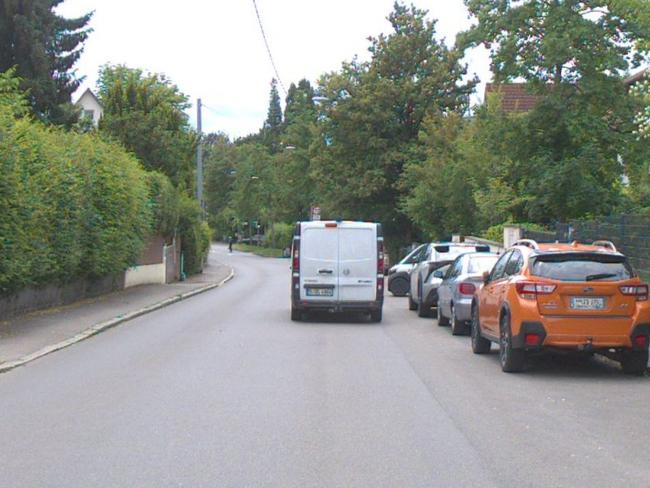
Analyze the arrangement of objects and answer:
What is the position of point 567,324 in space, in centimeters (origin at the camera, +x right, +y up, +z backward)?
(292, -92, -1505)

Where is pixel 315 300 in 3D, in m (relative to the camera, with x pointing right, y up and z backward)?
(-0.17, -1.04, -24.18)

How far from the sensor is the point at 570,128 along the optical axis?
39.4 m

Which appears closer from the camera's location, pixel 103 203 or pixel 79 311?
pixel 79 311

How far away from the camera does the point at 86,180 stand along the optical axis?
2698 centimetres

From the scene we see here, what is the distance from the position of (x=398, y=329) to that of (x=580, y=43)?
67.3 feet

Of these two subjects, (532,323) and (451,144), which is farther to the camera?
(451,144)

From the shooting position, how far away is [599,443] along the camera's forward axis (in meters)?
10.00

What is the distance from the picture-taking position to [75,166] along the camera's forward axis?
2646cm

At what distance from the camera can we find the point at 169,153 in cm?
4297

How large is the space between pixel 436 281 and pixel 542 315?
38.2 feet

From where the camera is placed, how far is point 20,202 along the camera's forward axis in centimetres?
2134

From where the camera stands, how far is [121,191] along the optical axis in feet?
102

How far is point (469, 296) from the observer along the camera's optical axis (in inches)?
845

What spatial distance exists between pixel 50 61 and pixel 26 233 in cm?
1349

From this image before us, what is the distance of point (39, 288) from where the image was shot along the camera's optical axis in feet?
84.0

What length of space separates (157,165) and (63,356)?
26.7 metres

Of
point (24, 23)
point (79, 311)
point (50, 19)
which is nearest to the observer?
point (79, 311)

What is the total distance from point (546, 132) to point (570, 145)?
90 centimetres

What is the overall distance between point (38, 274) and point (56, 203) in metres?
1.30

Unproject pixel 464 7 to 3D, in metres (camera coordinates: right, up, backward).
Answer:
(4.74, 7.64, -42.58)

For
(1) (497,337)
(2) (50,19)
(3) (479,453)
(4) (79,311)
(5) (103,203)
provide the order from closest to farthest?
(3) (479,453)
(1) (497,337)
(4) (79,311)
(5) (103,203)
(2) (50,19)
